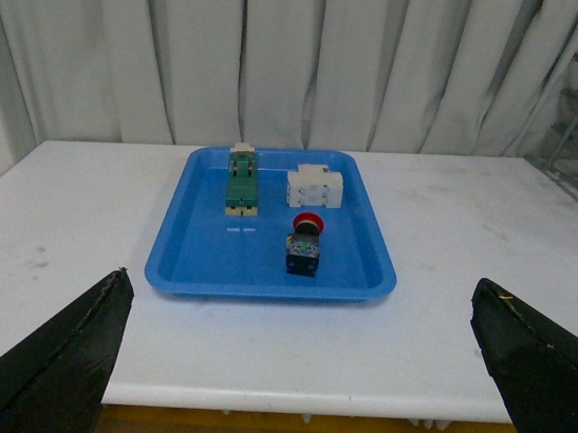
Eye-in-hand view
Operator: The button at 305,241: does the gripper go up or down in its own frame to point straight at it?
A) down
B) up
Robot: A) down
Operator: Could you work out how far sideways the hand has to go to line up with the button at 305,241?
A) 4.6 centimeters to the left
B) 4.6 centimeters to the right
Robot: B) 4.6 centimeters to the right
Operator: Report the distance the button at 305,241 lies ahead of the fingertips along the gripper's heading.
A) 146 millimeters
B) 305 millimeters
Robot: B) 305 millimeters
